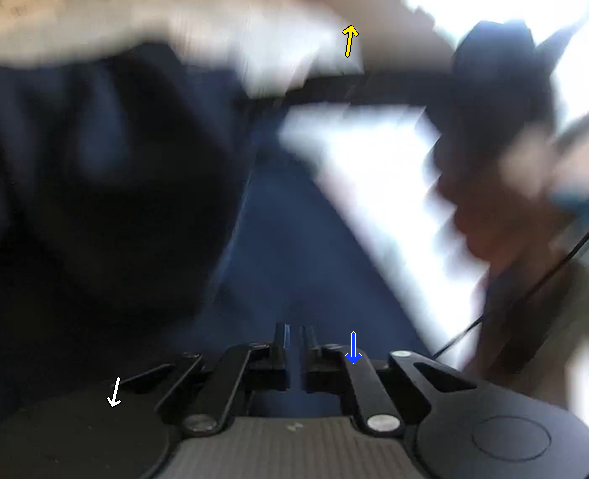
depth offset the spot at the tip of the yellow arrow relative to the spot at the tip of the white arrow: 156.1 cm
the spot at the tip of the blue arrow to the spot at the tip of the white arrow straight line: 6.8 cm
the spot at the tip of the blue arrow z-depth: 8.6 cm
